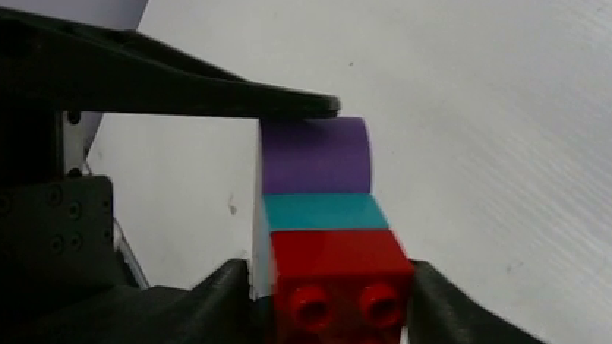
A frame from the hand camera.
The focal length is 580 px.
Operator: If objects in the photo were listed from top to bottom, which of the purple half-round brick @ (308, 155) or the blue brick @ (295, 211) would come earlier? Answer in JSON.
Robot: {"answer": "the purple half-round brick"}
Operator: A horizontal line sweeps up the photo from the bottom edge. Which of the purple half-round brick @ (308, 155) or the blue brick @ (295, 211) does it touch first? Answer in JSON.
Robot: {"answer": "the blue brick"}
